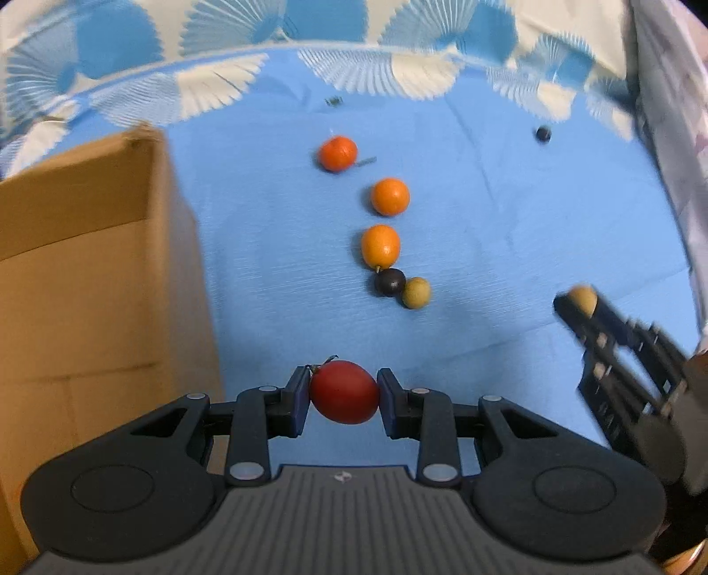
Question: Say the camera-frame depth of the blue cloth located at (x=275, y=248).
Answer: 11.3 inches

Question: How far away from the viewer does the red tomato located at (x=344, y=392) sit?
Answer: 5.0 inches

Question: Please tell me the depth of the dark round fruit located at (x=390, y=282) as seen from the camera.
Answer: 10.8 inches

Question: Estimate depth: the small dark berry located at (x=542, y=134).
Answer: 15.5 inches

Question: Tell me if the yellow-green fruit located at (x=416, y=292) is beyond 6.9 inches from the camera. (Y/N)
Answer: Y

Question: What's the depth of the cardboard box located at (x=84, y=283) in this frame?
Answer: 8.7 inches

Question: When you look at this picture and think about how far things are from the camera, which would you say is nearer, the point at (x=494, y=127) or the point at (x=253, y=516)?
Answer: The point at (x=253, y=516)

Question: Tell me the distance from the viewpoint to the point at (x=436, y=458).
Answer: 2.5 inches

